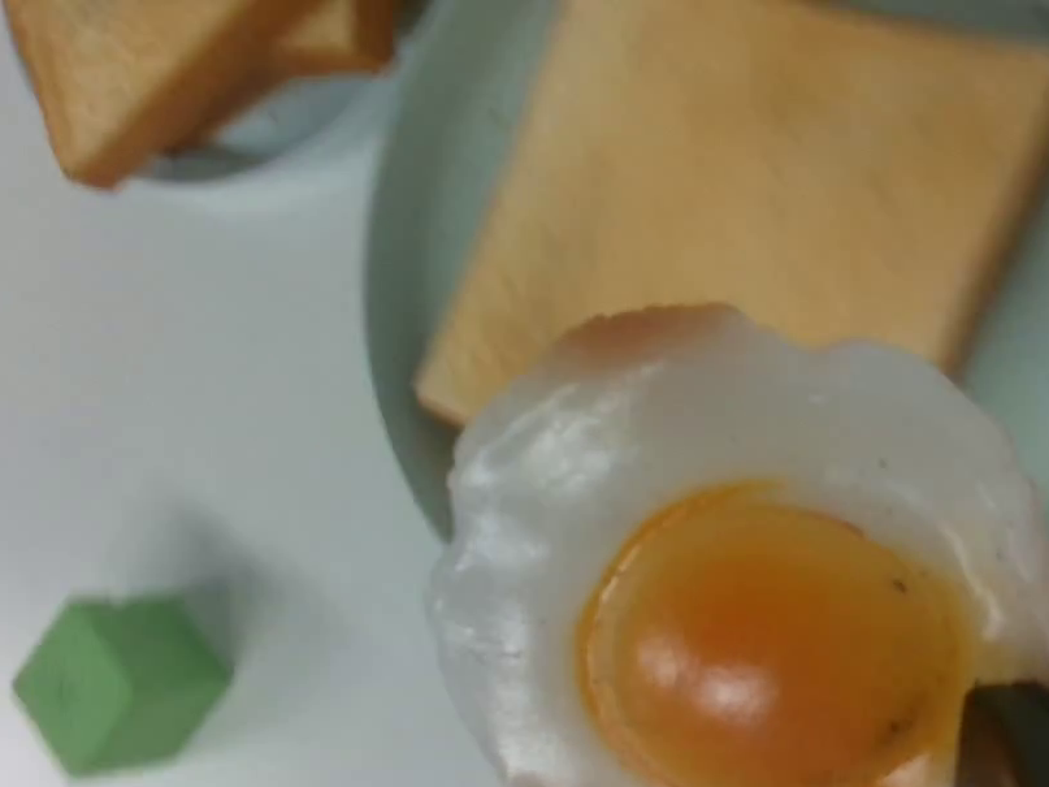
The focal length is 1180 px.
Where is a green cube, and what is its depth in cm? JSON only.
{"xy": [122, 678], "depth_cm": 30.2}
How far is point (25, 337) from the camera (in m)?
0.377
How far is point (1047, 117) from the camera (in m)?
0.226
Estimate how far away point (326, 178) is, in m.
0.328
